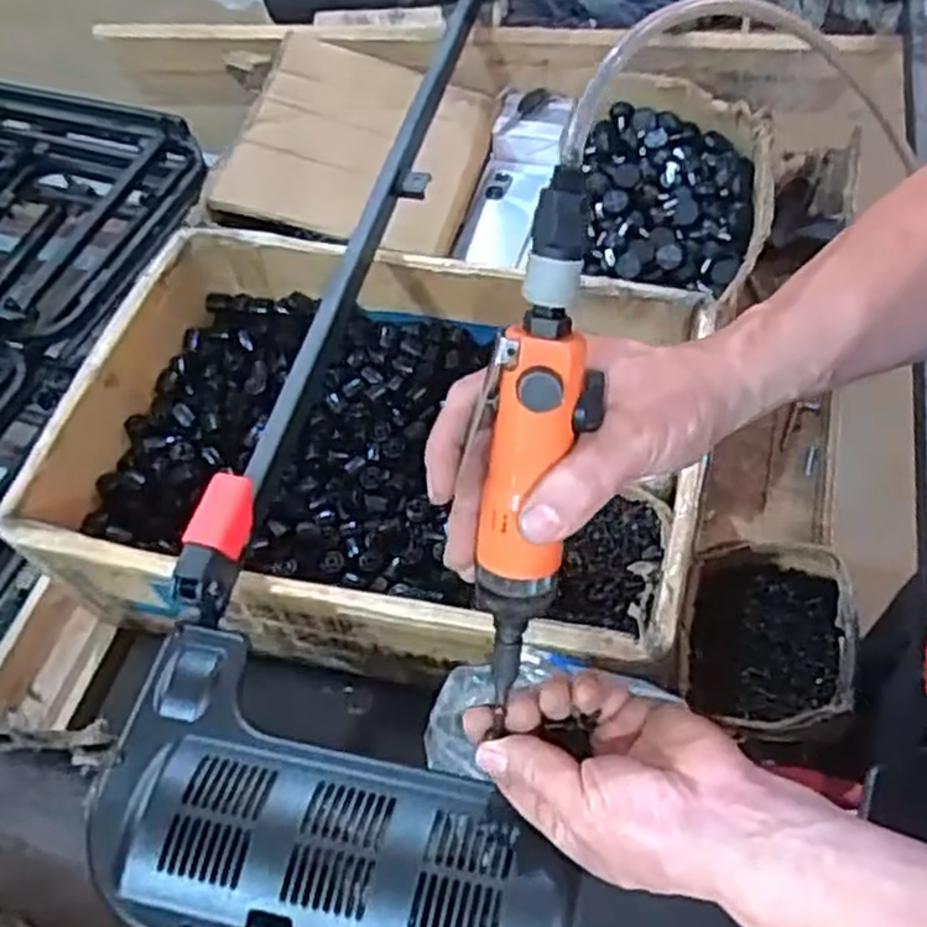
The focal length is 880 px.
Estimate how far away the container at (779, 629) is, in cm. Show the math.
Opposite edges: (772, 541), (772, 741)
True size parallel to the image plane ≈ 16.8 cm
Size in pixels = 741 − 541 = 200 px
Depth = focal length × true size ÷ size in pixels = 880 × 16.8 ÷ 200 = 73.9 cm
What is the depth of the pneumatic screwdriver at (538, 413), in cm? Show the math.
Opposite edges: (552, 176), (499, 731)
True size parallel to the image plane ≈ 25.5 cm
Size in pixels = √((552 − 499)² + (731 − 176)²) = 558 px
Depth = focal length × true size ÷ size in pixels = 880 × 25.5 ÷ 558 = 40.2 cm
